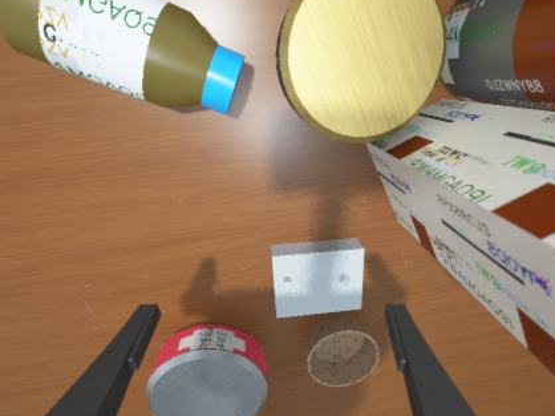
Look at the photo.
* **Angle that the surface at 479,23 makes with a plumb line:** 0 degrees
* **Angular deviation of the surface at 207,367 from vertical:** 90 degrees
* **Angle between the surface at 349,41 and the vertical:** 90 degrees
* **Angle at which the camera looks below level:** 69 degrees
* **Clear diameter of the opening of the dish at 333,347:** 5 cm
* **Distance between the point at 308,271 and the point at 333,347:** 9 cm
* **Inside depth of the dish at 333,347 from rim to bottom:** 2 cm
